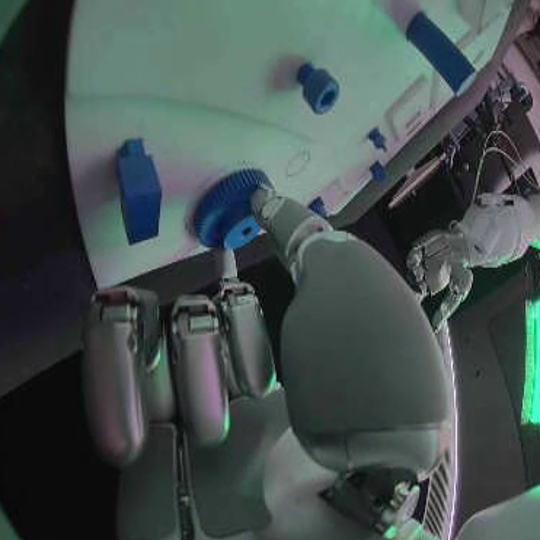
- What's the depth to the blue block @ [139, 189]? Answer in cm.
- Roughly 5.1 centimetres.
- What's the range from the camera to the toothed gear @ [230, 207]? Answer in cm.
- Roughly 11.8 centimetres.
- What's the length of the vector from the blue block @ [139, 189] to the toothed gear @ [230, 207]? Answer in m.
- Roughly 0.069 metres.
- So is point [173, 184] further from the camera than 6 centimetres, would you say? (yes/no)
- Yes.
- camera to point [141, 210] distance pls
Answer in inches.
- Roughly 2.2 inches.
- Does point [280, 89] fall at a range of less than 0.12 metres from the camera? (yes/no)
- Yes.
